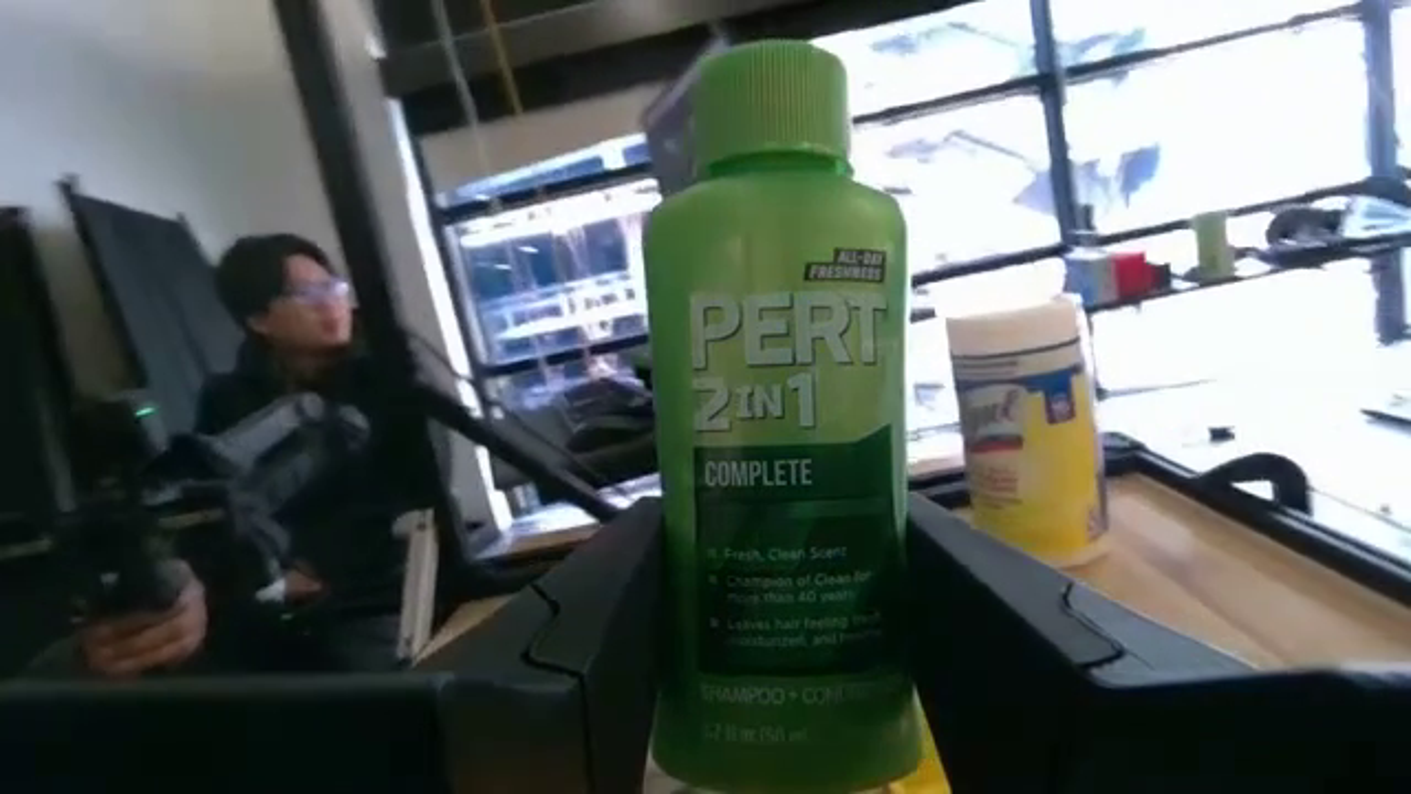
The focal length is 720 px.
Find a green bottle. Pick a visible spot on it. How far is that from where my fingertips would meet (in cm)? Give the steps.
Where the fingertips would meet: at (789, 522), depth ≈ 10.9 cm
Green bottle: at (777, 420), depth ≈ 8.6 cm
Forward = object depth − fingertip depth = 8.6 − 10.9 = -2.3 cm
Right of the fingertips ≈ -0.4 cm
Down from the fingertips ≈ -1.6 cm
Straight-line distance = √(forward² + right² + down²) = √((-2.3)² + (-0.4)² + (-1.6)²) = 2.8 cm
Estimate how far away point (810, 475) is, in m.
0.09
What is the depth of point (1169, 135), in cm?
329.3
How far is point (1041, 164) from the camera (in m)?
3.39
